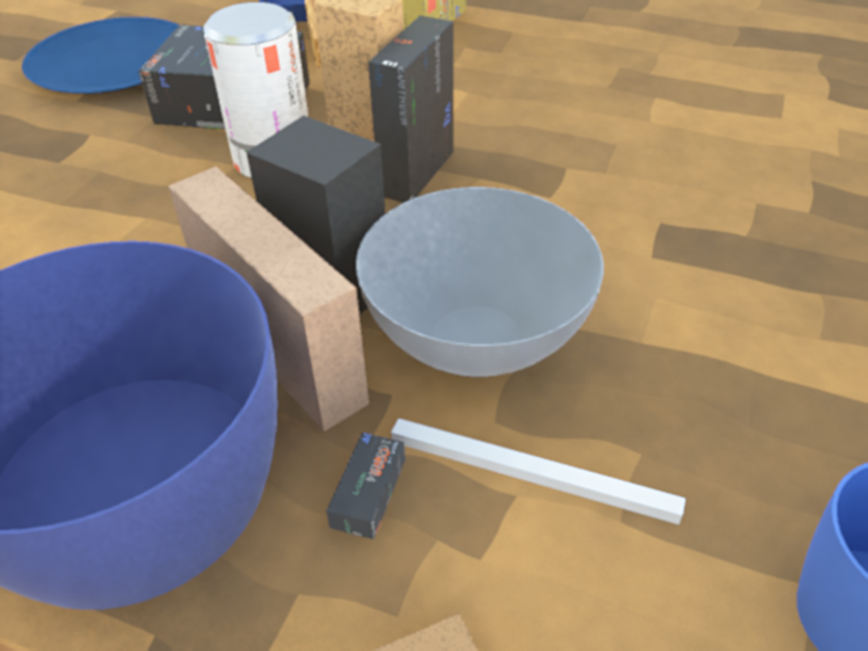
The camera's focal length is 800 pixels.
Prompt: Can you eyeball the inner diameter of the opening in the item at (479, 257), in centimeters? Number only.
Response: 14

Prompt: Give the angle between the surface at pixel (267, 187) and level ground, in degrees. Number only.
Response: 90

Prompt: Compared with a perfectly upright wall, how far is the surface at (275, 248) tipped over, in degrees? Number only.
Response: 90

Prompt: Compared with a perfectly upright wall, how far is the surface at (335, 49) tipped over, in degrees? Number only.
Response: 0

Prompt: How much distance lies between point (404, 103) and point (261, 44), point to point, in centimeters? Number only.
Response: 11

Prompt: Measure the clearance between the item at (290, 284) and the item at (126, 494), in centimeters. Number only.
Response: 1

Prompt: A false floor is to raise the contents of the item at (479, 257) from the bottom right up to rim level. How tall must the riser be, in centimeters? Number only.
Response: 7

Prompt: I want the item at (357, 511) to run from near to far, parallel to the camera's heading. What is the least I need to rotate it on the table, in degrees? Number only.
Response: 18

